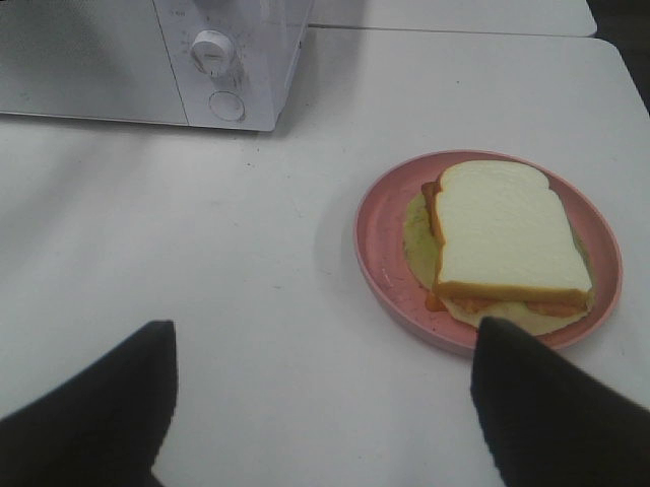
Query: how far is the spot at pixel (216,255) from the spot at pixel (241,160) in real life
A rough figure will do.
Result: Around 5 inches.
Query: Could you tell me how far apart the spot at pixel (583,161) and the spot at pixel (18,129) really are? A rough figure will do.
Result: Looks like 24 inches.
Query: Estimate depth: the spot at pixel (232,207). A rough figure will do.
Result: Depth: 19 inches.
